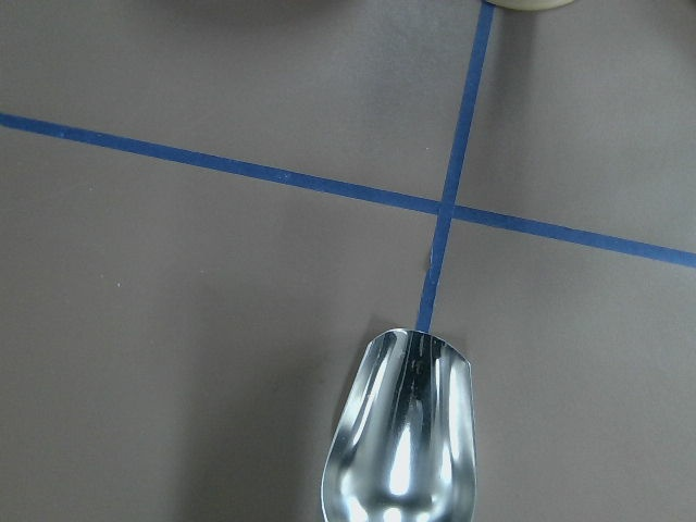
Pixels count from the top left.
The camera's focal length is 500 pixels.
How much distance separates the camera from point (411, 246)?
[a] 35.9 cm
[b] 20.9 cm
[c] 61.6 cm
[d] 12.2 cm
a
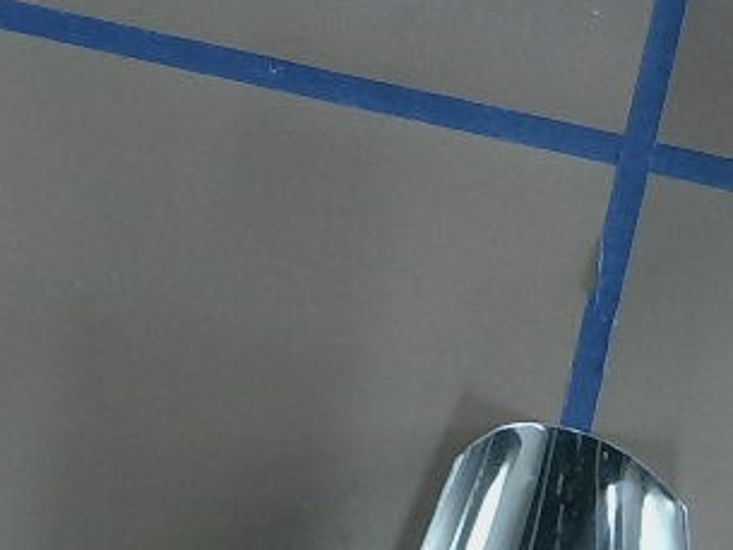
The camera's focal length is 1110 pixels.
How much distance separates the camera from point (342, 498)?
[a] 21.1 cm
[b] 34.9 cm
b
